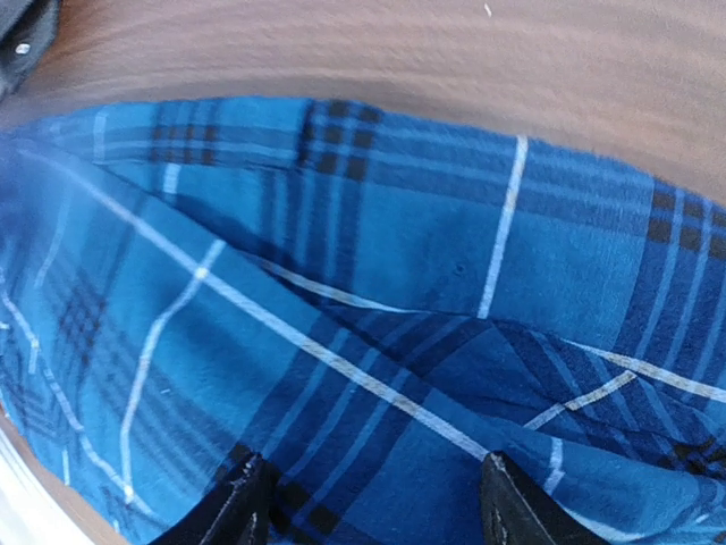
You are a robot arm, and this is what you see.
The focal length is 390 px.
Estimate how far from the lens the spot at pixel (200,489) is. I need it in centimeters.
10 cm
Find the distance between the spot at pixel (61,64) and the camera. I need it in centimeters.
23 cm
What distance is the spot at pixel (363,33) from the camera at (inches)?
5 in
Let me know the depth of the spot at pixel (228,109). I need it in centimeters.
12 cm
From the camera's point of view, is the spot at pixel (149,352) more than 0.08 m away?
Yep
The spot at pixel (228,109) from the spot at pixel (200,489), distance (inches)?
5 in
